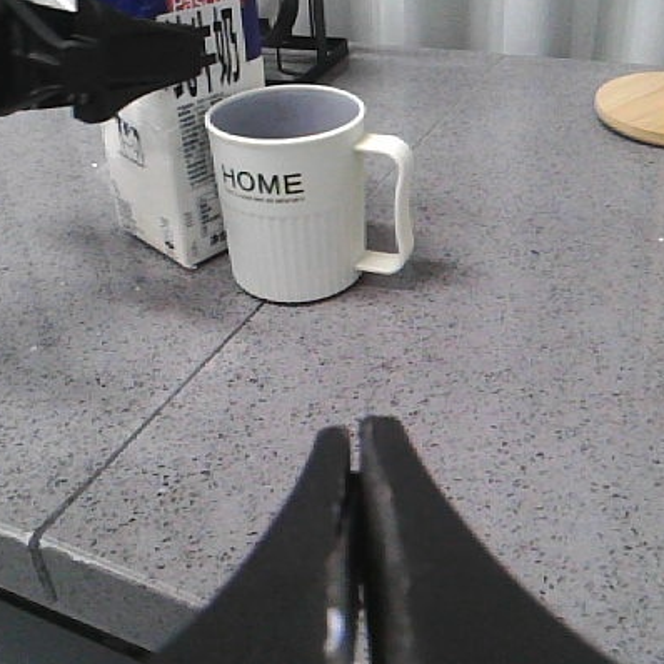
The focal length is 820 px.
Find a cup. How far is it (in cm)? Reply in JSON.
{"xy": [289, 144], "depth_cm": 39.1}
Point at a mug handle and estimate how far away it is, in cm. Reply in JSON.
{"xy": [389, 145], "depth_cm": 41.0}
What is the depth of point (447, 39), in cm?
84.2
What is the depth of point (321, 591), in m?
0.07
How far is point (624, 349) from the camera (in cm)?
39.6
